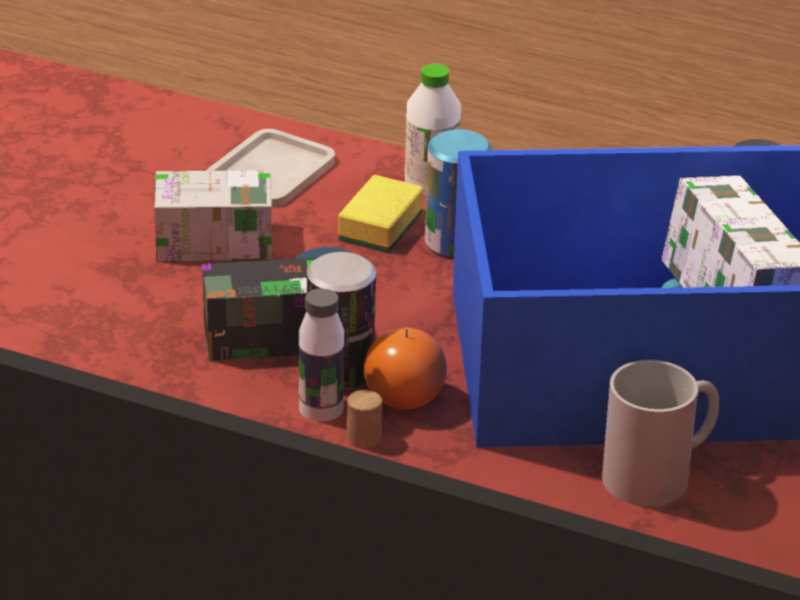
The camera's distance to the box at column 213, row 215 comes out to 2.58 metres.
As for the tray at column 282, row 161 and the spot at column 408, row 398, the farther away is the tray at column 282, row 161.
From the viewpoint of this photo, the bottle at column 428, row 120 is 2.68 metres away.
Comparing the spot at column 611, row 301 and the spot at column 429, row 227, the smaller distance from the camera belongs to the spot at column 611, row 301.
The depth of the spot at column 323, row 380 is 2.36 metres.
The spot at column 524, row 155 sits 2.47 metres from the camera.
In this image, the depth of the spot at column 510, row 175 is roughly 2.48 metres.
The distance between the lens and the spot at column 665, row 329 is 2.29 metres.
